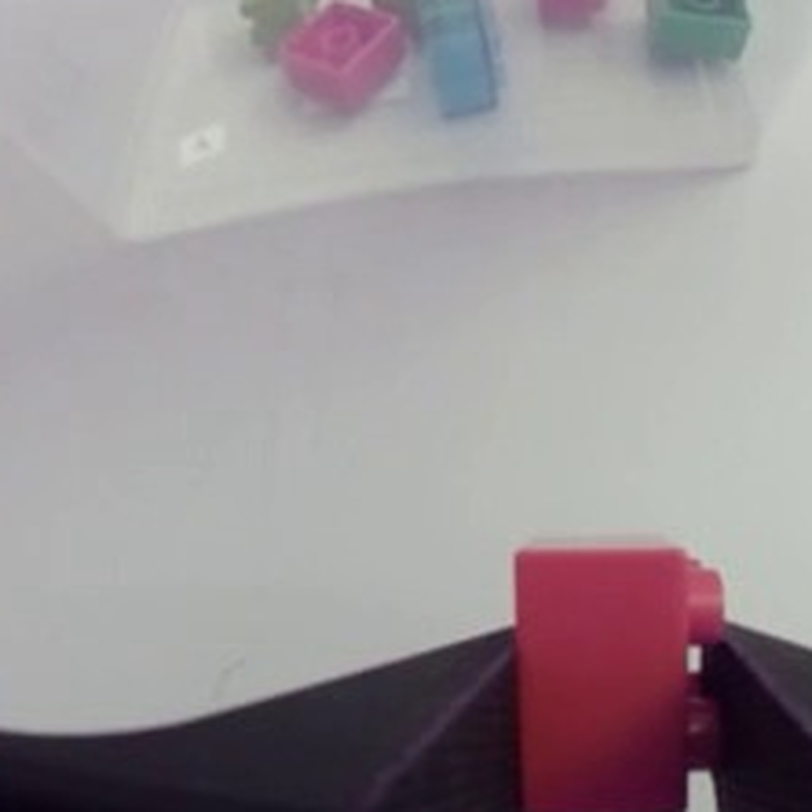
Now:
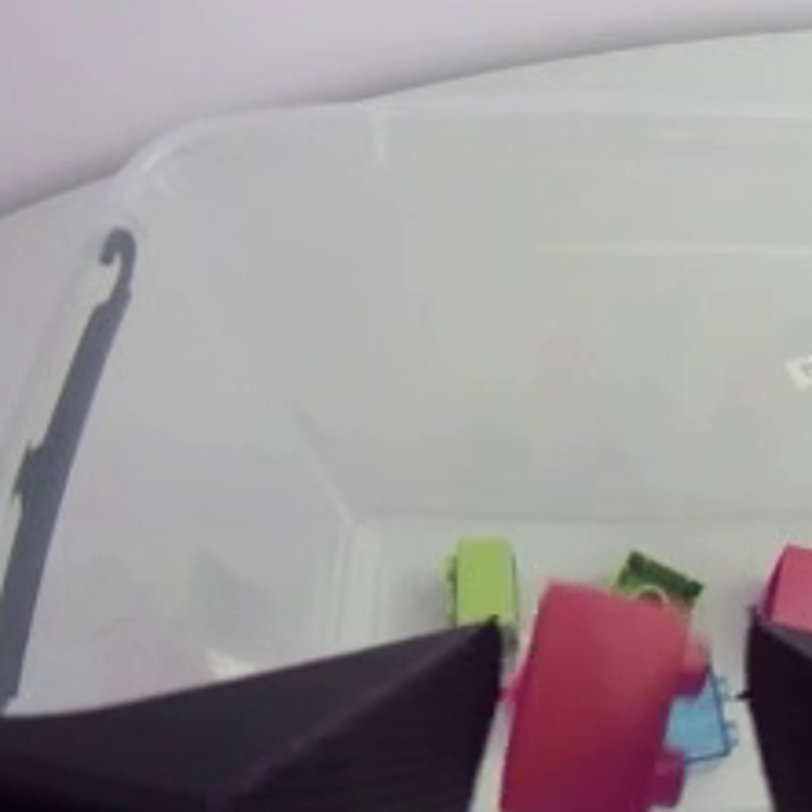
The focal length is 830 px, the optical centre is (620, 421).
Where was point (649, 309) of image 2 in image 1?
out of view
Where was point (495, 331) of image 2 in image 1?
out of view
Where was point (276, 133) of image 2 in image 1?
out of view
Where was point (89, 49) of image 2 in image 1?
out of view
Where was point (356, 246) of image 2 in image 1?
out of view
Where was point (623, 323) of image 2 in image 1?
out of view
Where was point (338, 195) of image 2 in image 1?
out of view
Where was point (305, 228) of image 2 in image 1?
out of view
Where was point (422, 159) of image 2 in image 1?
out of view
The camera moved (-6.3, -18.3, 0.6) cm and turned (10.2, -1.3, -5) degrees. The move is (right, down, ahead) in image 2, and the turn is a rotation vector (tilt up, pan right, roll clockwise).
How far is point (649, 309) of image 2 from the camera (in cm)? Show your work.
Same point in image 1: out of view, so can't triangulate
Depth by eye: about 24.2 cm
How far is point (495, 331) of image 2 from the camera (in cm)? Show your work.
Same point in image 1: out of view, so can't triangulate
Depth by eye: about 24.6 cm
